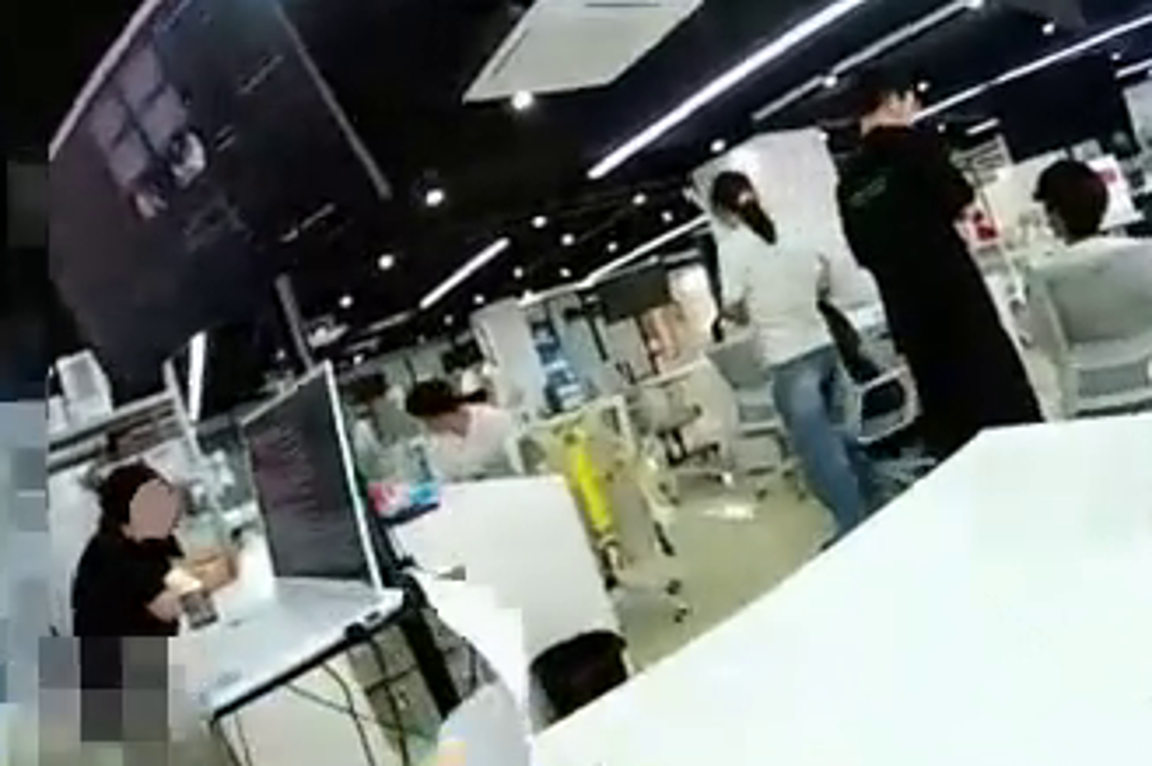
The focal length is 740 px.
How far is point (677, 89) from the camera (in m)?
4.468
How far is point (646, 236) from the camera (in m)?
5.457
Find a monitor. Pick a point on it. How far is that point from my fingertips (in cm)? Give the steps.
Where the fingertips would meet: at (586, 750), depth ≈ 12.8 cm
Monitor: at (316, 512), depth ≈ 79.9 cm
Ahead = object depth - fingertip depth = 79.9 - 12.8 = 67.1 cm
Right of the fingertips ≈ -24.4 cm
Down from the fingertips ≈ 1.4 cm
Total distance = sqrt(ahead^2 + right^2 + down^2) = sqrt(67.1^2 + (-24.4)^2 + 1.4^2) = 71.4 cm
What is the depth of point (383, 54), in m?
3.096
